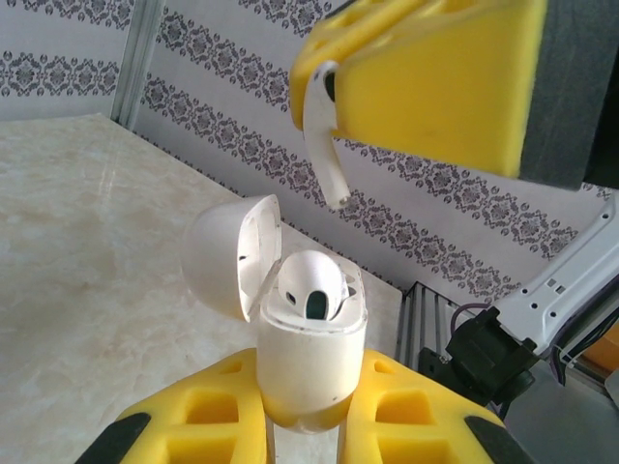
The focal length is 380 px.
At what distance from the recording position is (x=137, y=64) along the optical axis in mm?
783

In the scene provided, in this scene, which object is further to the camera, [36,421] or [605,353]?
[605,353]

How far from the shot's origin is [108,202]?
1.787 feet

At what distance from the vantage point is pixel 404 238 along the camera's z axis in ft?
2.479

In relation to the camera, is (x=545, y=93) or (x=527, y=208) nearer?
(x=545, y=93)

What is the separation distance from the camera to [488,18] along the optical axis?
66 mm

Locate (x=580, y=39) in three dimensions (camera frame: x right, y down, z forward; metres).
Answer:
(0.053, -0.037, 0.071)

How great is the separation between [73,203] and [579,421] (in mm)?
840

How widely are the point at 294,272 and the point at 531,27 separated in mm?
59

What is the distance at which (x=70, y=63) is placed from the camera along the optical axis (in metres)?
0.669

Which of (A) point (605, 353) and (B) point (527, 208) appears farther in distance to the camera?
(A) point (605, 353)

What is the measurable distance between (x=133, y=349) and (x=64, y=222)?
0.686 ft

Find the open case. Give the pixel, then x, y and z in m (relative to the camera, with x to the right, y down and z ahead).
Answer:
[309, 360], at (0.001, 0.021, 0.064)

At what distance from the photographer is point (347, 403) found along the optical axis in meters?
0.069

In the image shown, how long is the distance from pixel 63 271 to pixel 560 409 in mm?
753

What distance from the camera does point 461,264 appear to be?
74.0cm

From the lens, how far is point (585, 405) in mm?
659

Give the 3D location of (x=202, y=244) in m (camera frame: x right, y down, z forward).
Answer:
(-0.020, 0.002, 0.075)
